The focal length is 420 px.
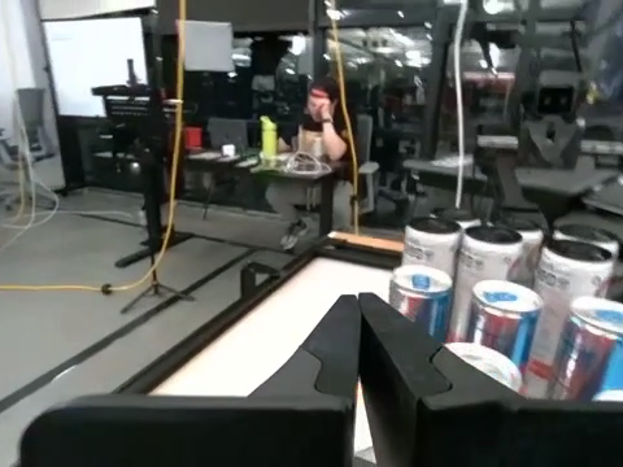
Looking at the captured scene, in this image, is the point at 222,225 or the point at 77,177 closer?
the point at 222,225

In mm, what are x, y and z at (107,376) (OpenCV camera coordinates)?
(-943, 662, 1927)

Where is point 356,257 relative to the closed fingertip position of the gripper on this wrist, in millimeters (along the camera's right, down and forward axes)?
(84, 31, 778)

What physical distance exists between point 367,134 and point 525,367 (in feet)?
9.852

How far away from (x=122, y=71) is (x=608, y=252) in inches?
184.03

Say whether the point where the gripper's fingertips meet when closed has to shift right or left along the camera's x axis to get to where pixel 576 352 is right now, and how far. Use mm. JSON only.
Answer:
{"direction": "right", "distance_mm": 191}

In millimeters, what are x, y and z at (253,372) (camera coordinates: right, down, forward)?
(-73, 178, 532)

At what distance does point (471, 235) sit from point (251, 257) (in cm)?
296.6

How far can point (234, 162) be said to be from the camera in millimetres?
2457

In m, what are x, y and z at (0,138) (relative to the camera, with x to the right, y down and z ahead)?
(-3.150, -0.967, 4.246)

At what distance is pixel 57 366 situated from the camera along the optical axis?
198.3 cm

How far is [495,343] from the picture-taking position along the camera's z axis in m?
0.330

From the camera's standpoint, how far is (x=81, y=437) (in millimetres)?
36

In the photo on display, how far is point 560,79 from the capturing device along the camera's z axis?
541 mm

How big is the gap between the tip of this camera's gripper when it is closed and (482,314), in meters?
0.262

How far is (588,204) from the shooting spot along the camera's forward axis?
102.0cm

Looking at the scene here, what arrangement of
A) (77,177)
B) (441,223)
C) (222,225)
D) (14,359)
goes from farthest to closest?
(77,177)
(222,225)
(14,359)
(441,223)

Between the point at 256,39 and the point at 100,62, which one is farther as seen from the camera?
the point at 100,62

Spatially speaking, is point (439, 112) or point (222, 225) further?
point (222, 225)

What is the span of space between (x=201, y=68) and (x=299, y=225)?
1561 mm

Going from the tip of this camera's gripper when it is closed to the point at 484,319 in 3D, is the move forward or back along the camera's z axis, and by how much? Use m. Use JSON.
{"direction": "forward", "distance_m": 0.224}

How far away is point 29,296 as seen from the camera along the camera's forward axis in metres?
2.629

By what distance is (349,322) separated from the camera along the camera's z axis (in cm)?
8.6

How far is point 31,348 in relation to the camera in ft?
6.930

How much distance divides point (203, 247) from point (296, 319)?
2.936 metres

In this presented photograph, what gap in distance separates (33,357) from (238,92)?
8.587 ft

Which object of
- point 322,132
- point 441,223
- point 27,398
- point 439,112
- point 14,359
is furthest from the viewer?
point 322,132
